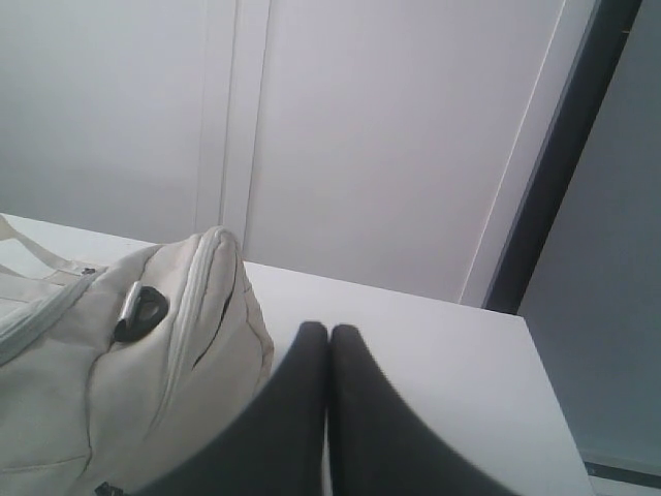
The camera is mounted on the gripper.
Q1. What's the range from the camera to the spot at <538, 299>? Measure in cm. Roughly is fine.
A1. 112

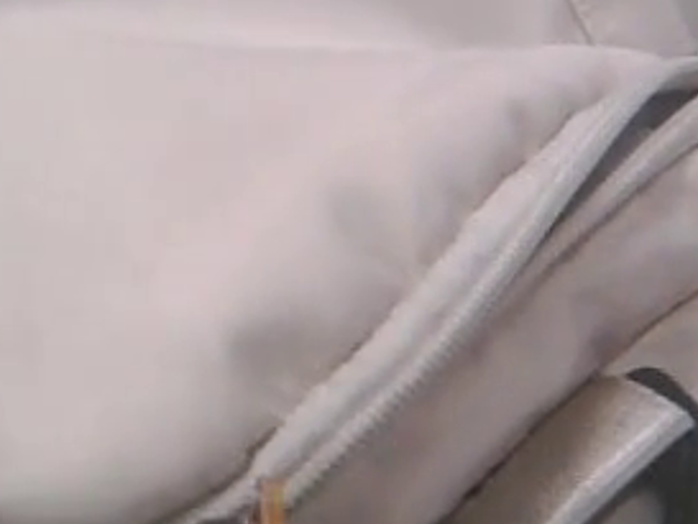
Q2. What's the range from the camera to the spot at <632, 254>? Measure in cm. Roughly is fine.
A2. 20

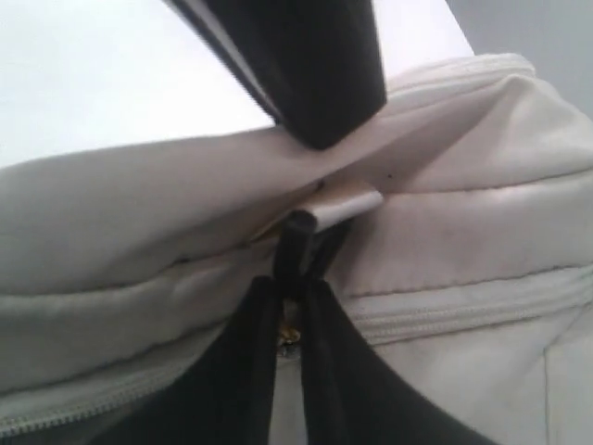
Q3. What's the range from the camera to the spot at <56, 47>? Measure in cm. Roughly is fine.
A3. 29

